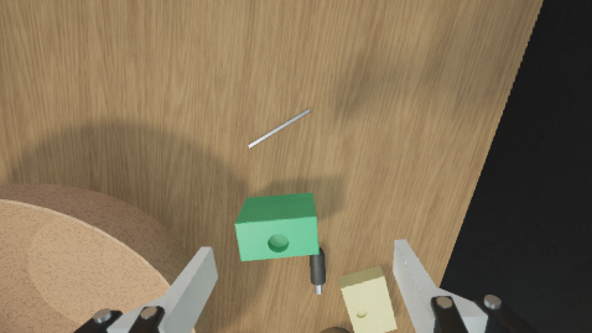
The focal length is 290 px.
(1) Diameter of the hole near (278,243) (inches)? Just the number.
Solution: 0.7
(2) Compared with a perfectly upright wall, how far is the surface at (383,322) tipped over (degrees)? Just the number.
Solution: 90
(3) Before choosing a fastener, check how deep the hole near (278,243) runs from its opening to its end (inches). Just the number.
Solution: 0.4
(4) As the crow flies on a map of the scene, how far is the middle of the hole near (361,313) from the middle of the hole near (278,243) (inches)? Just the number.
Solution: 5.4
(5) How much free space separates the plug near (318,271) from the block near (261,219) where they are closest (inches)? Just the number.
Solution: 0.9
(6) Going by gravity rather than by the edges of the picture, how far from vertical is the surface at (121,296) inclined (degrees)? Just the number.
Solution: 90
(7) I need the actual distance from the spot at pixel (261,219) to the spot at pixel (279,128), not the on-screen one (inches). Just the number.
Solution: 3.3
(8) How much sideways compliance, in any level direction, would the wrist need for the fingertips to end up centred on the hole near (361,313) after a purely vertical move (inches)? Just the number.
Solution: 6.4
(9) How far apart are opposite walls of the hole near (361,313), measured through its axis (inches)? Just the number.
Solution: 0.5
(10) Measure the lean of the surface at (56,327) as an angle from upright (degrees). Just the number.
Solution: 50
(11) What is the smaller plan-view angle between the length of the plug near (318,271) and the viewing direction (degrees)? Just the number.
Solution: 3
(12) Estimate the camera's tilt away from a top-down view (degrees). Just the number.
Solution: 14
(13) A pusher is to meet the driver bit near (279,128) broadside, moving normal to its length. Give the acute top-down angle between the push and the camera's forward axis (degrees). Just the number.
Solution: 31
